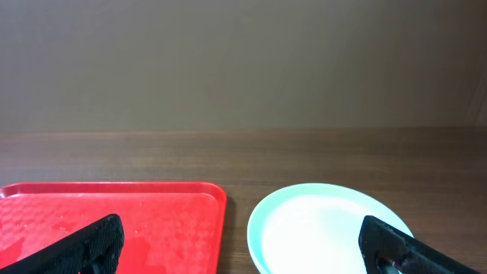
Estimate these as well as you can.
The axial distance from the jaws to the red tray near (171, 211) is 21.3 centimetres.
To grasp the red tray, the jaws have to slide left.
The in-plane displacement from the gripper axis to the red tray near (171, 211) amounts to 10.5 centimetres left and 18.3 centimetres down.
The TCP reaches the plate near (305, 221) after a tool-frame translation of 8.6 centimetres right, 17.4 centimetres down and 18.5 centimetres forward.
